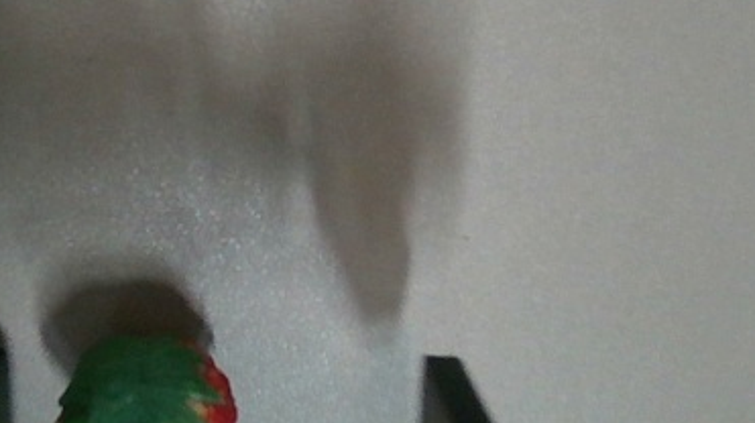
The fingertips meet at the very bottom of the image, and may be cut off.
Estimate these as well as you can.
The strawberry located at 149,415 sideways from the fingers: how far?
0.9 cm left
